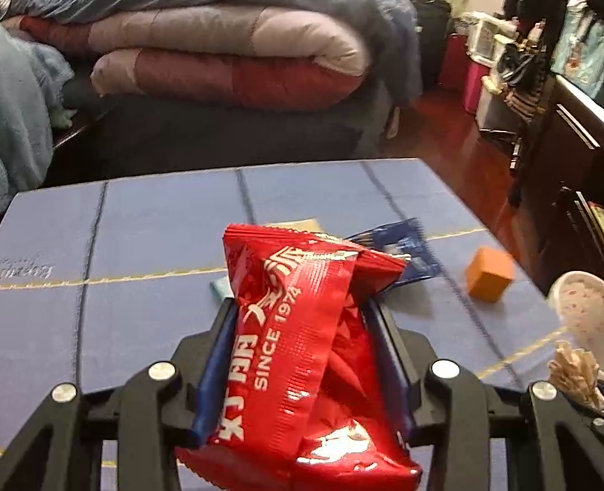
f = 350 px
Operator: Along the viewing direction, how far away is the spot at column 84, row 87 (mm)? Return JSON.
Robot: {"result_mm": 573}
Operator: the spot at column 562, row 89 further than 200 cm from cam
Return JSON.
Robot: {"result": false}
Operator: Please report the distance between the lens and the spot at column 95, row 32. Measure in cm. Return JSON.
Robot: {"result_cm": 52.4}
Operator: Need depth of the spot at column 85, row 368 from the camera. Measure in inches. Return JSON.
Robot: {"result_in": 8.2}
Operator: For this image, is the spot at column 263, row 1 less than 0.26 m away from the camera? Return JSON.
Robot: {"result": false}
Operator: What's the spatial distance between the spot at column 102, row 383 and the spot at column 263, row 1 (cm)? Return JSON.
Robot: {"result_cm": 54.0}
